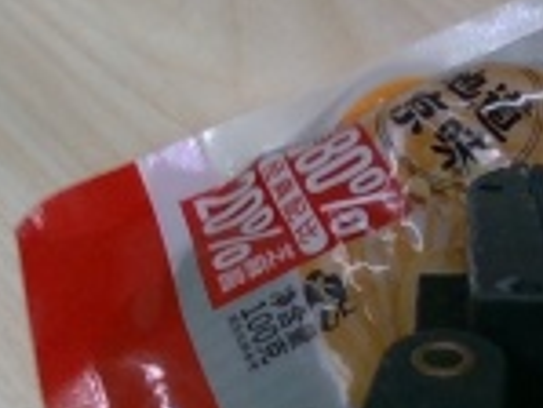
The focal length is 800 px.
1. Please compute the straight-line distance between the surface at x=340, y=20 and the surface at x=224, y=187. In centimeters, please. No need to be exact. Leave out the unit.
4
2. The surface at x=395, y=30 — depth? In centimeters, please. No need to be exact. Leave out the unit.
14
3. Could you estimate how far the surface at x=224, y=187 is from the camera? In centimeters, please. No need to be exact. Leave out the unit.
12
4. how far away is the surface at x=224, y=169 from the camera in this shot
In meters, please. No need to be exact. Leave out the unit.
0.13
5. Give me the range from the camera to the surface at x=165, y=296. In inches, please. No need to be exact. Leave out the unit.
5
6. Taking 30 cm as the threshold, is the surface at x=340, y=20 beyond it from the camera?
No
